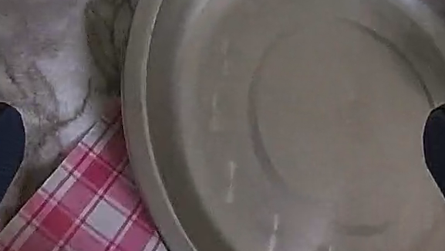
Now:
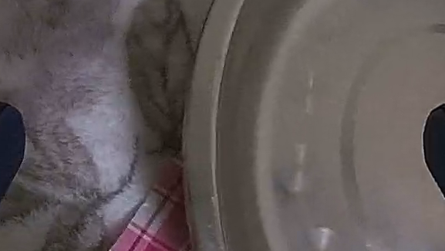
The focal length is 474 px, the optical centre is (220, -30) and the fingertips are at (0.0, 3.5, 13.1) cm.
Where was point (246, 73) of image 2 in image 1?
[173, 38]
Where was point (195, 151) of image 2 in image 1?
[130, 97]
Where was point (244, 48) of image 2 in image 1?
[171, 20]
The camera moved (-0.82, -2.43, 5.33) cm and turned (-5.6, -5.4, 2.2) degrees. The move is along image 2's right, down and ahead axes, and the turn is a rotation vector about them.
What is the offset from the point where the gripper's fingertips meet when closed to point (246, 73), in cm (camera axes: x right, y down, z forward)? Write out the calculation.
In image 1: (173, 38)
Lens distortion: small
Corrected for the turn = (173, 38) rotated by (5.6, 5.4, -2.2) degrees = (220, -8)
Shift in y = -8 - 73 = -81 px
Pixels from centre = -8 - (-30) = 22 px
Depth = (focal length * move down - pixels from centre * move ahead) / shift = (474 * (-2.43) - 22 * 5.33) / (-81) = (-1151.82 - 117.26) / (-81) = -1269.08 / (-81) = 15.7 cm
Right of the camera = (x - centre x) * depth / focal length = (246 - 220) * 15.7 / 474 = 0.9 cm
Down from the camera = (y - centre y) * depth / focal length = (73 - (-30)) * 15.7 / 474 = 3.4 cm
Offset = (right, down, depth) - fingertips = (0.9, 3.4, 15.7) - (0.0, 3.5, 13.1) = (0.9, -0.1, 2.6) cm
Is that point where the fingertips would close? no
